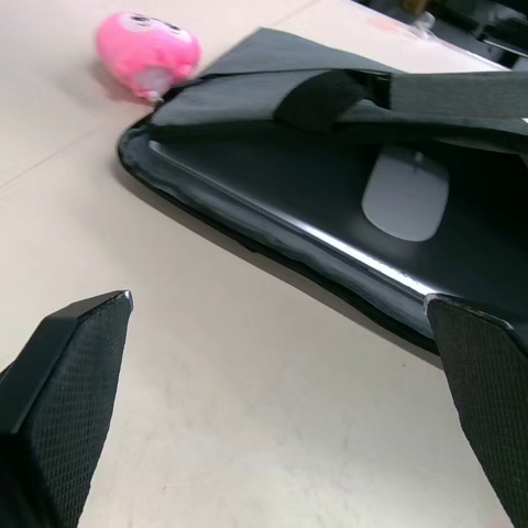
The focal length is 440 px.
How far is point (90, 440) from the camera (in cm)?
7.6
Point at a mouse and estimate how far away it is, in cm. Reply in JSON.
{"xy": [406, 195], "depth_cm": 29.5}
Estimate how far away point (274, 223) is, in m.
0.267
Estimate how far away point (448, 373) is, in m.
0.092
